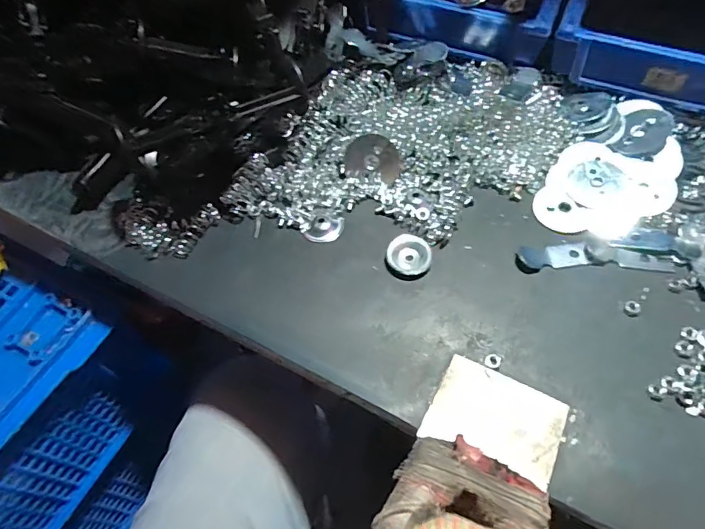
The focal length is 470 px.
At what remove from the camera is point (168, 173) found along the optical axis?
362 mm

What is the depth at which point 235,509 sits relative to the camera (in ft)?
1.212

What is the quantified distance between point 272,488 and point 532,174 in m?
0.336

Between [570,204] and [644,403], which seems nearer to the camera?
[644,403]

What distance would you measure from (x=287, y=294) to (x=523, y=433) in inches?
7.25

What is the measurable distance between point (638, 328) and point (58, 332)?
470 millimetres

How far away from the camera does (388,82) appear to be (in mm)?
411

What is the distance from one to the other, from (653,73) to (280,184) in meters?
0.324

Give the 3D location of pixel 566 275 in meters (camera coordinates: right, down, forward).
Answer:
(0.157, 0.008, 0.348)

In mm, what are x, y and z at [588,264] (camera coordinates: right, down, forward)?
(176, 0, 353)

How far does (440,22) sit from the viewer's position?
435 millimetres

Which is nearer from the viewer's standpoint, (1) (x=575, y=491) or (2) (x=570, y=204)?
(1) (x=575, y=491)

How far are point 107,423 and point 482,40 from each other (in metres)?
0.538

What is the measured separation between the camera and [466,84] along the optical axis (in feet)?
1.347

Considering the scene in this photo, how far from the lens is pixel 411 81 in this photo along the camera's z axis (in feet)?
1.357

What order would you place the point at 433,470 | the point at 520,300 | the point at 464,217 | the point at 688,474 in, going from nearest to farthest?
the point at 433,470 → the point at 688,474 → the point at 520,300 → the point at 464,217

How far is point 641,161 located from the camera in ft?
1.250

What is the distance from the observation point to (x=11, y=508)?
426mm

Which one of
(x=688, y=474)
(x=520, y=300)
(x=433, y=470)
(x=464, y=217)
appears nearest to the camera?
(x=433, y=470)

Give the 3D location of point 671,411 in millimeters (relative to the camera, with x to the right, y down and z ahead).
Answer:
(195, 89, 290)

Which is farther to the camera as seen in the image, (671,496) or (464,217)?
(464,217)

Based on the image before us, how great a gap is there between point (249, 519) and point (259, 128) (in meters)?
0.327

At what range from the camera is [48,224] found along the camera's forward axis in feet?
1.279
